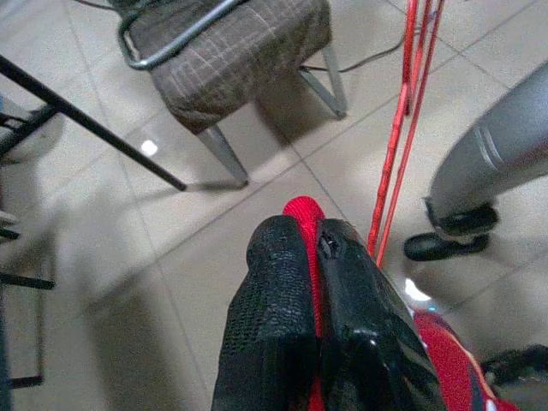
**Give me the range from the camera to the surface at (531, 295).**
about 73.4 centimeters

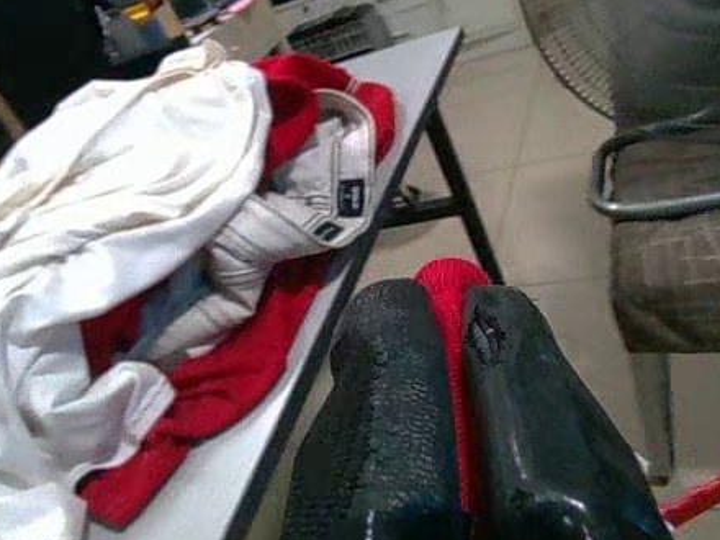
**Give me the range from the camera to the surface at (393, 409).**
about 6.4 centimeters

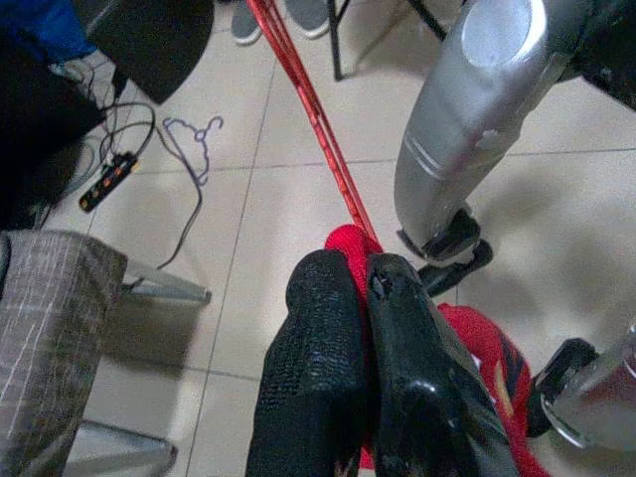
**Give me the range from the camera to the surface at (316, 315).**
about 6.5 centimeters

